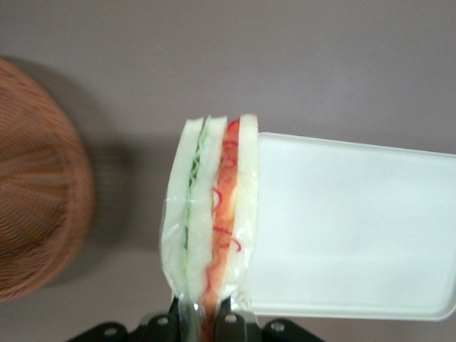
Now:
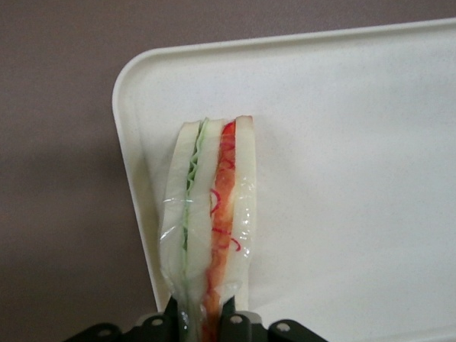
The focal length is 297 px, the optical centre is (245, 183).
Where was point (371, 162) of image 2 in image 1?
[356, 209]
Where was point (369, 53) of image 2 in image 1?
[366, 157]
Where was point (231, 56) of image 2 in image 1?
[303, 144]
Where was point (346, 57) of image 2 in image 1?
[355, 156]
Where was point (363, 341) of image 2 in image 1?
[331, 306]
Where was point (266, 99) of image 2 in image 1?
[314, 167]
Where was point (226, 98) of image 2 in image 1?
[295, 162]
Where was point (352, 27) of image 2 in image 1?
[361, 144]
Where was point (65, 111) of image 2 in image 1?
hidden
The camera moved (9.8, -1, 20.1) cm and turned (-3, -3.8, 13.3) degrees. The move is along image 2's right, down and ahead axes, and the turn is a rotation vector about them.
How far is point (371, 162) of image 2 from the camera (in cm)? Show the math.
Match in image 1: (356, 209)
Lens distortion: small
With the camera's turn undone = (356, 209) rotated by (3, 3.8, -13.3) degrees = (380, 165)
Shift in x = 380 - 371 = 9 px, too small to triangulate
Estimated depth ~ 22.1 cm
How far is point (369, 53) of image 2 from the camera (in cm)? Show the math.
Match in image 1: (366, 157)
Lens distortion: small
With the camera's turn undone = (366, 157) rotated by (3, 3.8, -13.3) degrees = (379, 110)
Shift in y = 110 - 53 = 57 px
Pixels from centre = 110 - 183 = -73 px
Depth = (focal length * move down - pixels from centre * move ahead) / shift = (297 * (-1) - (-73) * 20.1) / 57 = (-297 - (-1467.3)) / 57 = 1170.3 / 57 = 20.5 cm
